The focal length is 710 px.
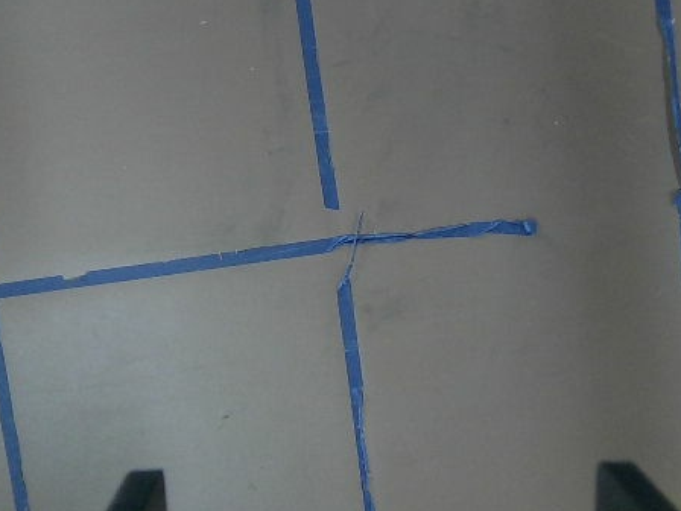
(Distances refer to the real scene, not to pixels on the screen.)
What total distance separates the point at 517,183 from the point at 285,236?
161mm

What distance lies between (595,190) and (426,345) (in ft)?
0.509

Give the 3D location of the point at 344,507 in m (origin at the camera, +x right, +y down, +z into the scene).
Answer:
(0.002, 0.176, 0.501)

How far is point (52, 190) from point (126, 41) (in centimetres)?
11.2

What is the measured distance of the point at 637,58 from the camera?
1.546ft

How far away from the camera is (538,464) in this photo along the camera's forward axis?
0.501m

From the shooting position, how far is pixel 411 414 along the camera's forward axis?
495 mm

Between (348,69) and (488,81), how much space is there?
94 millimetres

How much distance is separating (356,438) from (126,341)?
17.2cm

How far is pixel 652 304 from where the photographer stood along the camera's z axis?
1.607 feet

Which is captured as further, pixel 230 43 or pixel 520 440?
pixel 520 440

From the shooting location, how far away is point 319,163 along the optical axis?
475 millimetres

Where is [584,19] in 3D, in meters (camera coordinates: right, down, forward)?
(0.162, -0.157, 0.468)

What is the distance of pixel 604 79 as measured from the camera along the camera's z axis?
47.2 cm

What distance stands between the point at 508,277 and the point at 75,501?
0.339 m

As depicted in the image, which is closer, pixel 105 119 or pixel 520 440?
pixel 105 119

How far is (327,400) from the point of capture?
0.493m

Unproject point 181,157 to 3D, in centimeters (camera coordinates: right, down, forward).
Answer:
(-10.7, -6.6, 47.2)

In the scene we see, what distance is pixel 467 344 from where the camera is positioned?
0.490 meters

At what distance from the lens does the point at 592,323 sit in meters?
0.490
